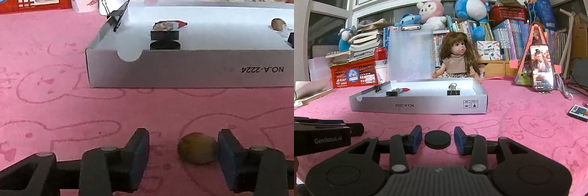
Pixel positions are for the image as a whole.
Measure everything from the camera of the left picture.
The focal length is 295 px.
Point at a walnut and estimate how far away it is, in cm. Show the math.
Position in the image: (198, 148)
Edges: (197, 132), (197, 165)
Apparent size = 165 - 132 = 33 px
True size ≈ 1.9 cm
Distance from the camera = focal length · true size / apparent size = 295 · 1.9 / 33 = 17.0 cm
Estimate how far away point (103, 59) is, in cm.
23.7
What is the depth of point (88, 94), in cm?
23.9
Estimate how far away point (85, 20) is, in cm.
48.6
